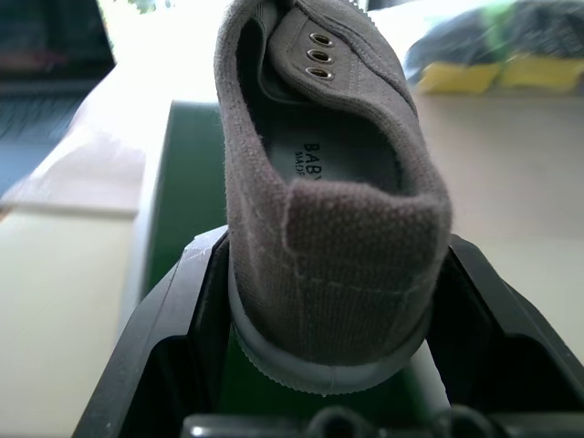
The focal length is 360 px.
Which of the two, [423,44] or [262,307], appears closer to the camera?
[262,307]

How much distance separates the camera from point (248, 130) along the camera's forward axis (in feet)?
0.21

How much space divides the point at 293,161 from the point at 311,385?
47 mm

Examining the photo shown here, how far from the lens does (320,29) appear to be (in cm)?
11.4

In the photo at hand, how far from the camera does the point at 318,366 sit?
6.8 cm

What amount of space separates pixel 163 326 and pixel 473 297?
5.7 cm

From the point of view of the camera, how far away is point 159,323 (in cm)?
6.4

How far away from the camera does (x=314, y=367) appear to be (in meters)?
0.07

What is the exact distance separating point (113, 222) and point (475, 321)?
20.4cm

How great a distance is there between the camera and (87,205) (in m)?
0.22

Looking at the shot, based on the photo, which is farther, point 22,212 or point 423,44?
point 423,44

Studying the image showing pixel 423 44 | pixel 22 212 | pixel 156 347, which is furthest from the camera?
pixel 423 44

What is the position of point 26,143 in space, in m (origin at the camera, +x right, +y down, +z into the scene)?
(-0.291, -0.084, 0.387)

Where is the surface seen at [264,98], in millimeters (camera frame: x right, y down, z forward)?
(-7, -30, 89)

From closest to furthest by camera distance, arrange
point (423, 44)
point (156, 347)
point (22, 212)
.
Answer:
point (156, 347), point (22, 212), point (423, 44)

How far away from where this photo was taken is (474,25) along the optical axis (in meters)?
0.32

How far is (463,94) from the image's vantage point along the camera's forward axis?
34.8 centimetres

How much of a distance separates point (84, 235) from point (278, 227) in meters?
0.19

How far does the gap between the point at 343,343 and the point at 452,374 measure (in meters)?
0.03

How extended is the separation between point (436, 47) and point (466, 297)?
32.0 centimetres

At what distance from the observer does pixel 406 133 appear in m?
0.07

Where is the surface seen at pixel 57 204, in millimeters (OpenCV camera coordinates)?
(-148, -10, 223)
